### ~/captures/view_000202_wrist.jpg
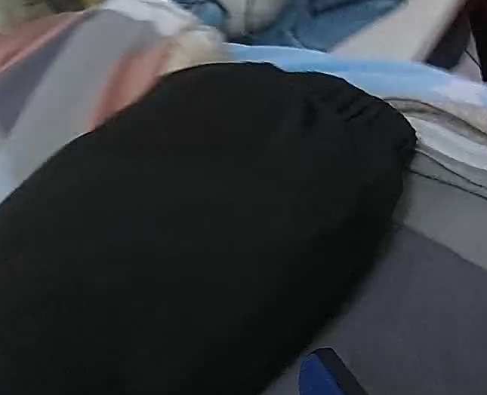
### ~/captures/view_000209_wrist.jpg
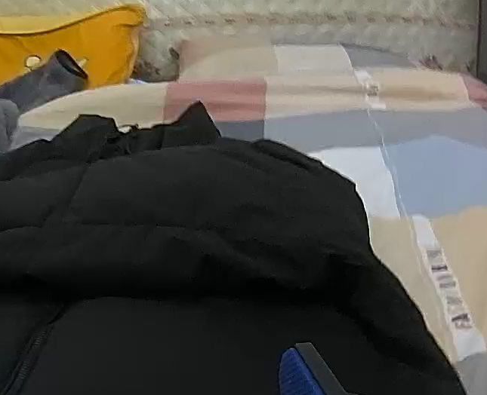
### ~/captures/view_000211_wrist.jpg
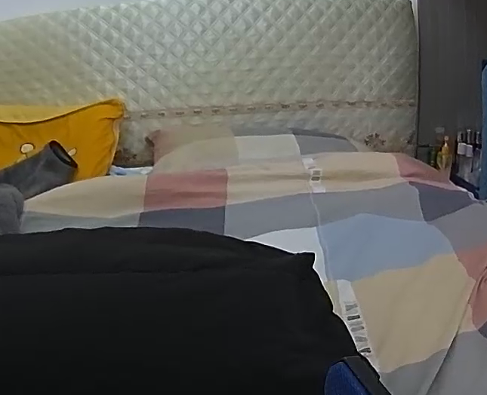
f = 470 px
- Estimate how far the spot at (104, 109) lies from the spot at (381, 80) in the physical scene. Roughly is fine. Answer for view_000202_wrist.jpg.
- 7 inches
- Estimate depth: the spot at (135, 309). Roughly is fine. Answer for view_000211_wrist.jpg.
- 16 inches
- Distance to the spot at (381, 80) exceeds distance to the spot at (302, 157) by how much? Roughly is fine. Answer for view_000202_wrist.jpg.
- 3 inches
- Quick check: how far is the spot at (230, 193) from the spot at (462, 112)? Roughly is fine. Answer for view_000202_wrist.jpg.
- 4 inches
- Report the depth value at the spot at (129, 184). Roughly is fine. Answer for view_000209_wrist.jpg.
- 15 inches
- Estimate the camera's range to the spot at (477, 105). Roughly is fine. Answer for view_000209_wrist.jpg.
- 32 inches
